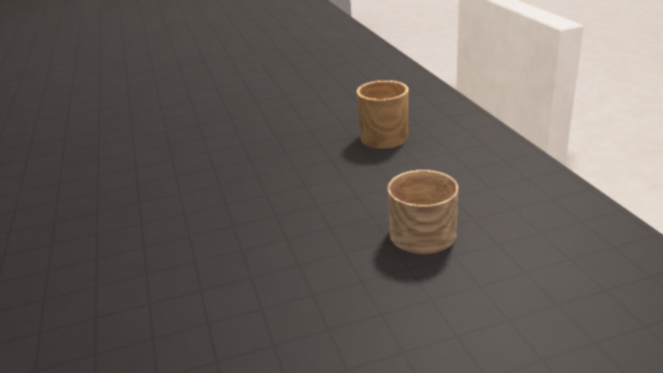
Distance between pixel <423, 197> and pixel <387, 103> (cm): 12.4 cm
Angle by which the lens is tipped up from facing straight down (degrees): 59 degrees
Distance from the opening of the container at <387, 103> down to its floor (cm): 4.8 cm
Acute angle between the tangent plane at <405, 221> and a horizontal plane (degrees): 90 degrees
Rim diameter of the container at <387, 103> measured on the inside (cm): 4.5 cm
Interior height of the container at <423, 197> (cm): 3.8 cm
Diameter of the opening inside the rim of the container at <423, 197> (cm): 4.8 cm
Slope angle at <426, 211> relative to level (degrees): 89 degrees
